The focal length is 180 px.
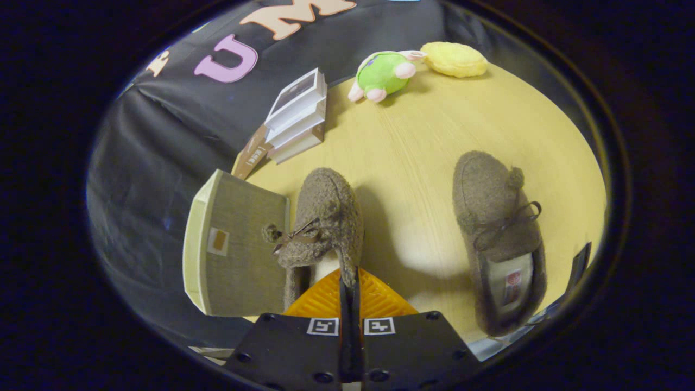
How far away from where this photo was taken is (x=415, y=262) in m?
0.218

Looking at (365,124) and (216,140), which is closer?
(365,124)

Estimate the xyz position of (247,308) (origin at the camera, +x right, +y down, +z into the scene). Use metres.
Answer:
(-0.159, 0.186, 0.188)

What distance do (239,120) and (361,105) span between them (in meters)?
0.724

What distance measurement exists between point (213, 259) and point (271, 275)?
11.1 cm

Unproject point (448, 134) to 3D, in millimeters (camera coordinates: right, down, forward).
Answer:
(164, -131, 250)

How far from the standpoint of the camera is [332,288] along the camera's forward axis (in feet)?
0.364

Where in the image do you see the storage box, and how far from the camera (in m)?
(238, 244), 0.226 m

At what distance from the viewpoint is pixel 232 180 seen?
24.9cm

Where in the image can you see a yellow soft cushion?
(455, 58)

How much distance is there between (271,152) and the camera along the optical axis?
42.8 centimetres

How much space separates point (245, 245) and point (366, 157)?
0.888 feet

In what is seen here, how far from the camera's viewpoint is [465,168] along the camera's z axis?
0.168m

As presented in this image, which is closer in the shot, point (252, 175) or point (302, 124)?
point (302, 124)

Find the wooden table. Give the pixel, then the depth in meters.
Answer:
(412,146), 0.275 meters

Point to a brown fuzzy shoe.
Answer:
[325,217]

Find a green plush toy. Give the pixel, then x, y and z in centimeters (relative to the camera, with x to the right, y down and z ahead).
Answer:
(383, 73), at (6.2, -29.5, 26.0)

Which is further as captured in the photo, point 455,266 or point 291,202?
point 291,202

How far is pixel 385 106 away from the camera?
0.336 meters

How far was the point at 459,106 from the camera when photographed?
0.819 ft

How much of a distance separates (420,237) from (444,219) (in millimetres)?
44

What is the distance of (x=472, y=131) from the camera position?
0.753 feet
